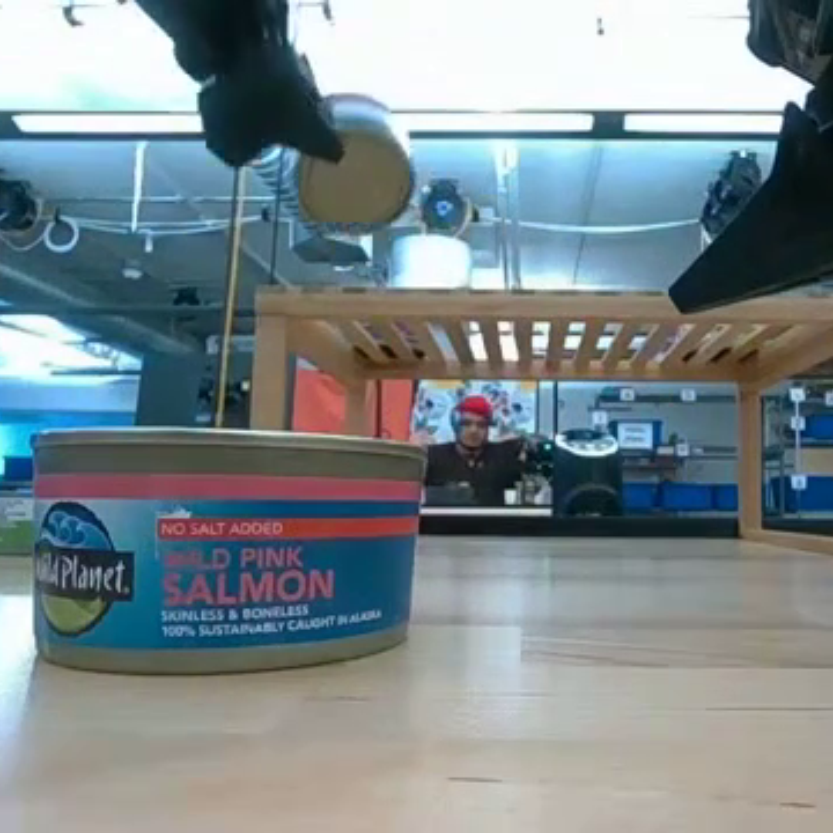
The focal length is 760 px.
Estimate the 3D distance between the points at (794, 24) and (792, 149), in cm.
5.2
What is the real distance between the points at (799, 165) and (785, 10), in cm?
5.9
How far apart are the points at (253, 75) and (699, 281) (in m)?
0.241
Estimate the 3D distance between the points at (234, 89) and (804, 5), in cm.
26.1
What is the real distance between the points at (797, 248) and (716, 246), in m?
0.029
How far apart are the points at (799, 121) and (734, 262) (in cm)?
5.2
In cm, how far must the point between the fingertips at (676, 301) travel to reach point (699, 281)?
1.4
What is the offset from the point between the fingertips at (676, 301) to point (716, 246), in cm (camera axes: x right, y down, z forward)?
1.2, -1.9, -1.5
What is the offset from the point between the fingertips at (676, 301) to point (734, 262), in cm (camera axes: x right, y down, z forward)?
1.8, -1.2, -1.8
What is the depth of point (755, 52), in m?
0.311
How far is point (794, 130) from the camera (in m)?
0.256
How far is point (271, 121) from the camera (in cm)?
37.4
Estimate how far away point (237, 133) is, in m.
0.372
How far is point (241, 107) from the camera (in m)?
0.366
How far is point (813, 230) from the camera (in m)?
0.270
